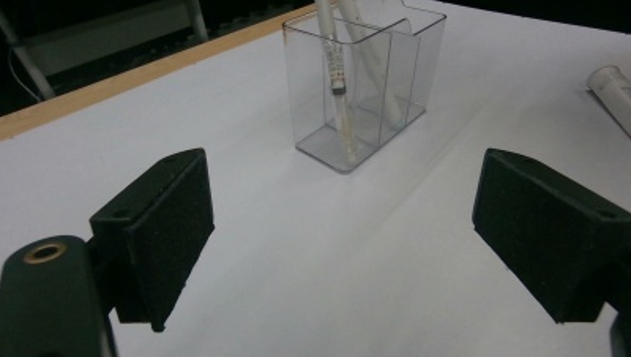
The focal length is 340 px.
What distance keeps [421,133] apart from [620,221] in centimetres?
24.5

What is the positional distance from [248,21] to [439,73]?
95.29 inches

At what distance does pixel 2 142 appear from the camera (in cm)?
32.2

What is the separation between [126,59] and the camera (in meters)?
1.688

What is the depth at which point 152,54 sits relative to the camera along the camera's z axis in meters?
1.853

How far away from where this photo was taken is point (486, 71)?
38.5 cm

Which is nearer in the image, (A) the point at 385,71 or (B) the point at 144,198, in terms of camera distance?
(B) the point at 144,198

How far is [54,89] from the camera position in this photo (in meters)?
1.451

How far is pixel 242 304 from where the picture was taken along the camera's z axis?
192 mm

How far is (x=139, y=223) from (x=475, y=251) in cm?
19.8

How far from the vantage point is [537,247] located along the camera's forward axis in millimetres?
84

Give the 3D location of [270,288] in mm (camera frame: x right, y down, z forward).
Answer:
(-26, 64, 198)

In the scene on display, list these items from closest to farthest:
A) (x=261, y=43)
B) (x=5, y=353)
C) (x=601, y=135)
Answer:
(x=5, y=353) < (x=601, y=135) < (x=261, y=43)

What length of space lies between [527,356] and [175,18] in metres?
1.913

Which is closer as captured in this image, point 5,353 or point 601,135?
point 5,353

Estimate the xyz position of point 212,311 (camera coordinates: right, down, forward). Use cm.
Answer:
(-5.7, 7.4, 18.9)

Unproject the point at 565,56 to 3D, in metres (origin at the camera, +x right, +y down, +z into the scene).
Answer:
(0.300, -0.147, 0.406)

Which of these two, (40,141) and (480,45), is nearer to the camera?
(40,141)

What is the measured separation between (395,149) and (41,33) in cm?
165.6

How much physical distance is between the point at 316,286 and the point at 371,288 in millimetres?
32

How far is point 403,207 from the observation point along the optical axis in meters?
0.240

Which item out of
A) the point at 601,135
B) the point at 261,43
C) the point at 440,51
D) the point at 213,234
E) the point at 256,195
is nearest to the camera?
the point at 213,234

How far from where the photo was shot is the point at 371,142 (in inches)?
10.68
